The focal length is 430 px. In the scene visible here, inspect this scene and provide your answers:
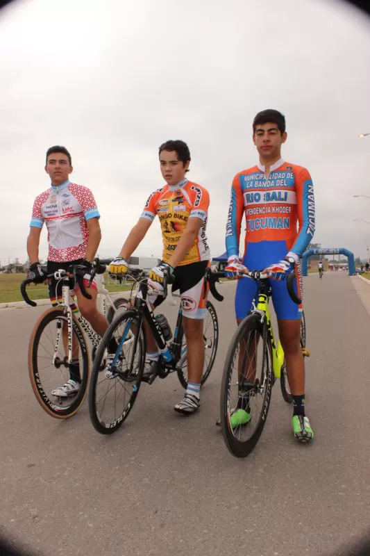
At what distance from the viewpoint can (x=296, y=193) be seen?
306cm

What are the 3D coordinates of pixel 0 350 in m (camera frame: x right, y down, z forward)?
(-2.68, 1.05, 6.25)

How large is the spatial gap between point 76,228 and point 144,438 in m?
1.95

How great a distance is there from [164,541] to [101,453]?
1021 mm

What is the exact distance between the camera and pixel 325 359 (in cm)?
570

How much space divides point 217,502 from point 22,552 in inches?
36.9

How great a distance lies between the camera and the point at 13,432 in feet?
10.5

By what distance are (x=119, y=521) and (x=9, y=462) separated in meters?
1.00

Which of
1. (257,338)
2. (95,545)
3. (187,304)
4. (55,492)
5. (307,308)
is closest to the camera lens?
(95,545)

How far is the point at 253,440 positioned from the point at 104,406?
1.09 m

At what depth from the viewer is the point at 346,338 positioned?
7246 mm

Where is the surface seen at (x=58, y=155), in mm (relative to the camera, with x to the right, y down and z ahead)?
(-1145, -1110, 3908)

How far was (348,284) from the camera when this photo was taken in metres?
29.5

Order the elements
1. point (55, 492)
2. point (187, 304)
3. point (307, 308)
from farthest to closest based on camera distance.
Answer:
point (307, 308) > point (187, 304) > point (55, 492)

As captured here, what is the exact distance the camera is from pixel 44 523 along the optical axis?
6.70 feet

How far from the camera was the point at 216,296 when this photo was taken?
3.48 meters

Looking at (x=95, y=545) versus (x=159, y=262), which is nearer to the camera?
(x=95, y=545)

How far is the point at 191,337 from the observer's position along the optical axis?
3.67 metres

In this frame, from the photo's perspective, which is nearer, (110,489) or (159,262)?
(110,489)

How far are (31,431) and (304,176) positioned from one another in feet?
8.91

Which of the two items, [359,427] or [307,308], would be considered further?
[307,308]

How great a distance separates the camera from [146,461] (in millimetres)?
2715

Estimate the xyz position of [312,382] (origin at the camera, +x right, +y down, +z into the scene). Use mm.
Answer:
(1356, 1109, 4578)
